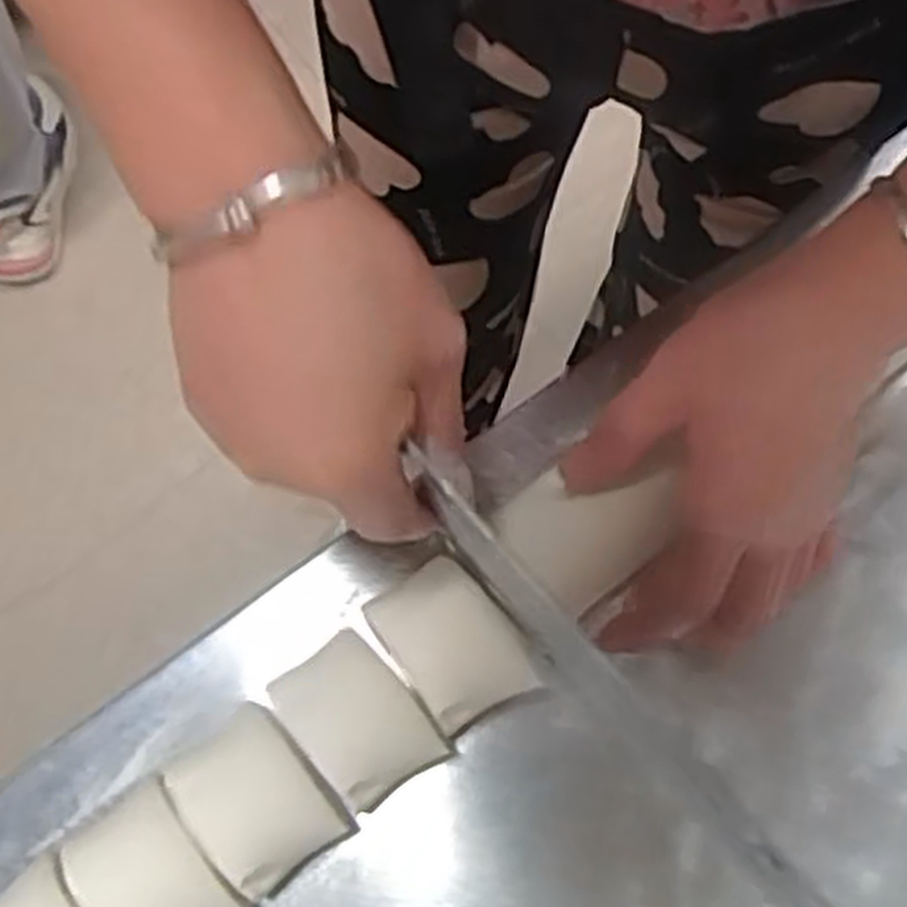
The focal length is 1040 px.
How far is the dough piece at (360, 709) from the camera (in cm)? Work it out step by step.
Opposite edges: (312, 655), (406, 782)
Actual span ≈ 5.7 cm
Span in pixels = √((406 − 312)² + (782 − 655)²) = 158 px
Distance = focal length × actual span ÷ span in pixels = 1040 × 5.7 ÷ 158 = 37.5 cm
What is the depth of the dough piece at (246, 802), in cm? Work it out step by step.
Opposite edges: (202, 741), (299, 868)
Actual span ≈ 5.7 cm
Span in pixels = √((299 − 202)² + (868 − 741)²) = 160 px
Distance = focal length × actual span ÷ span in pixels = 1040 × 5.7 ÷ 160 = 37.0 cm
